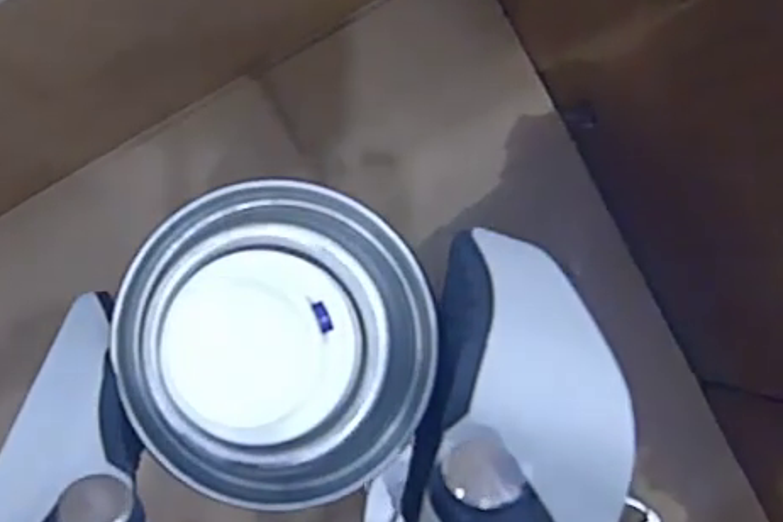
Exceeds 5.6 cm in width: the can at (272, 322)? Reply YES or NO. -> NO
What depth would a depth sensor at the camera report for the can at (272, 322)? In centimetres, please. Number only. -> 10.4
